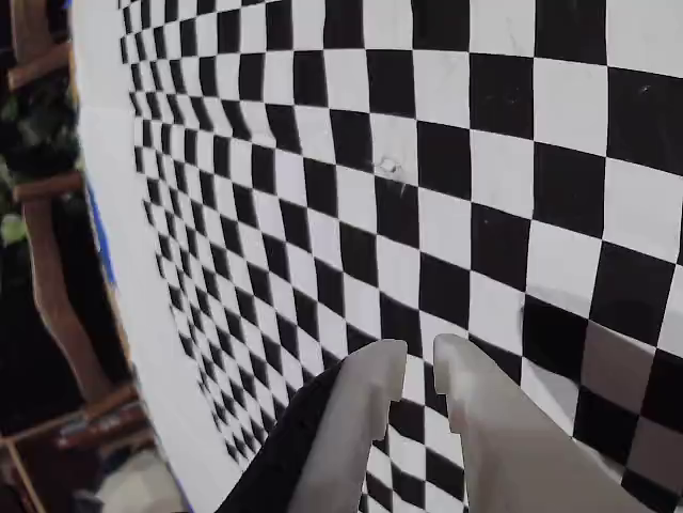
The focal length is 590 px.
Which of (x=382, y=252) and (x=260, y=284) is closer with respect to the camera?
(x=382, y=252)

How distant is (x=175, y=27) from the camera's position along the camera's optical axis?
26.5 cm

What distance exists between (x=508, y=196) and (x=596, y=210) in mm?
26

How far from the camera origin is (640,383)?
0.13m

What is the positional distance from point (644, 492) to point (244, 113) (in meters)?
0.21

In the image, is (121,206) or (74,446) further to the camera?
(74,446)

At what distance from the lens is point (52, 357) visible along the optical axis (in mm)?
1080

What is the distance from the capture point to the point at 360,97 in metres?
0.18

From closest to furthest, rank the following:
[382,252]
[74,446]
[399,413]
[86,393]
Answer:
[382,252], [399,413], [86,393], [74,446]

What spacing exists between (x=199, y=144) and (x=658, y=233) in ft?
0.78

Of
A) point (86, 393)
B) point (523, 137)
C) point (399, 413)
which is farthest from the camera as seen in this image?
point (86, 393)

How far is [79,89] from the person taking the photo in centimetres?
50.1

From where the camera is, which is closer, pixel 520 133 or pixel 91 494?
pixel 520 133

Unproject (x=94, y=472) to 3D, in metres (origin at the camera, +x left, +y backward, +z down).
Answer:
(0.801, -1.320, 0.610)

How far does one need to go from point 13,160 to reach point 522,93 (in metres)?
1.01

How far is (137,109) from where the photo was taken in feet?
1.20

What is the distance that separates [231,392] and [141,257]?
15.4 centimetres

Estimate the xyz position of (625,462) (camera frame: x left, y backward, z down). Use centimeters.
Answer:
(-6.6, -13.7, 5.7)

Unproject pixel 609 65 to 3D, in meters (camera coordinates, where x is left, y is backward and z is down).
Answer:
(-0.049, -0.112, -0.040)

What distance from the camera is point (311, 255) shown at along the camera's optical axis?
9.08 inches

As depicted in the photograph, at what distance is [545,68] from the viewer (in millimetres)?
125

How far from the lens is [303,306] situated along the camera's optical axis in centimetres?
25.0

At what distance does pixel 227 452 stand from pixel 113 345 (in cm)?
49.7
